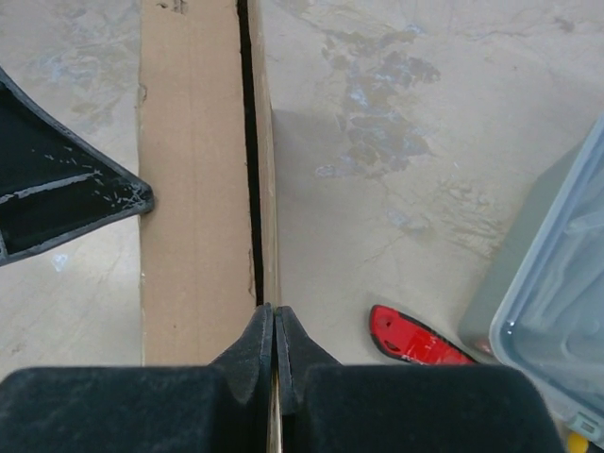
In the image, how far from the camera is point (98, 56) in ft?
1.432

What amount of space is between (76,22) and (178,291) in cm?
40.6

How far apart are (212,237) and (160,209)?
3.2 cm

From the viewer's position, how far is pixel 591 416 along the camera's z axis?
25.4 cm

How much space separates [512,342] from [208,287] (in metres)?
0.196

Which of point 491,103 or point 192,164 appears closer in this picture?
point 192,164

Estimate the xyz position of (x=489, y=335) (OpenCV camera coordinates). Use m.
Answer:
(0.122, 0.072, 0.273)

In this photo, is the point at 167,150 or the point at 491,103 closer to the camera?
the point at 167,150

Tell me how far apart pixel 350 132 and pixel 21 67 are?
0.366 meters

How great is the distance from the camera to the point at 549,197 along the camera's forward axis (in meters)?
0.312

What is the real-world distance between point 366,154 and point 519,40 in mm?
212

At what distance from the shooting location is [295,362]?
88mm

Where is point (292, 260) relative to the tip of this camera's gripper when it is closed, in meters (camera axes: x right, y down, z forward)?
(0.000, 0.004, 0.242)

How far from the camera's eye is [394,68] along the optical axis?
0.437 metres

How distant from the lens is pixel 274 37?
44.4 cm

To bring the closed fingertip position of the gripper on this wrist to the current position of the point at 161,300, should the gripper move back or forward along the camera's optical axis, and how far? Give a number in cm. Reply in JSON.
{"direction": "forward", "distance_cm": 5.3}

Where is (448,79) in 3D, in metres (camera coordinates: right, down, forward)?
(0.152, -0.153, 0.435)

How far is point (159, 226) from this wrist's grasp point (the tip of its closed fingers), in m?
0.093

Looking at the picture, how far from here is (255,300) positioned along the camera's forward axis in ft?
0.659

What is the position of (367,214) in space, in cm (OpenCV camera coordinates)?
(6.3, -1.1, 40.0)

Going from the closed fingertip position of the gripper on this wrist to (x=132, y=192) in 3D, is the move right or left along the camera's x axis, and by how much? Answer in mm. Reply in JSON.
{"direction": "left", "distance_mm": 73}

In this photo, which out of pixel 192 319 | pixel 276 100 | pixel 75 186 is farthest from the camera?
pixel 276 100

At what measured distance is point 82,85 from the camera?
0.428 meters

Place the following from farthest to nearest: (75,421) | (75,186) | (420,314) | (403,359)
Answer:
(420,314), (403,359), (75,186), (75,421)

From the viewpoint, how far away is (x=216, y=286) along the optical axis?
202 millimetres

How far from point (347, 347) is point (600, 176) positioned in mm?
230
